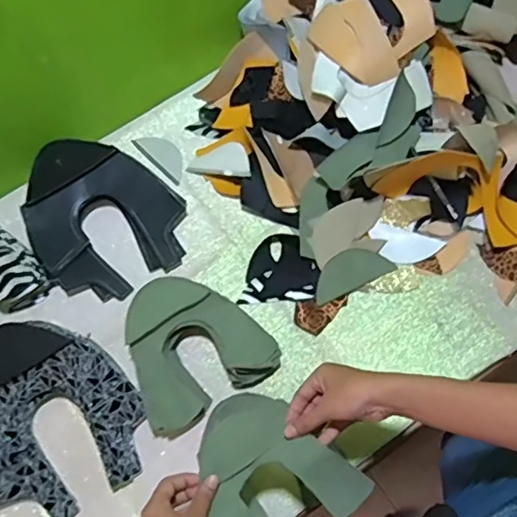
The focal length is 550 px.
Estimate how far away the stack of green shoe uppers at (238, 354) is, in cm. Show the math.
Edges: (147, 419), (272, 336)
Physical span ≈ 18.7 cm
Span in pixels = √((272 - 147)² + (419 - 336)²) = 150 px
Distance = focal length · physical span / span in pixels = 550 · 18.7 / 150 = 68.6 cm
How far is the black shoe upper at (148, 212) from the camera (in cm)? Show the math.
Edges: (21, 214), (186, 214)
Physical span ≈ 22.4 cm
Span in pixels = 186 - 21 = 165 px
Distance = focal length · physical span / span in pixels = 550 · 22.4 / 165 = 74.7 cm
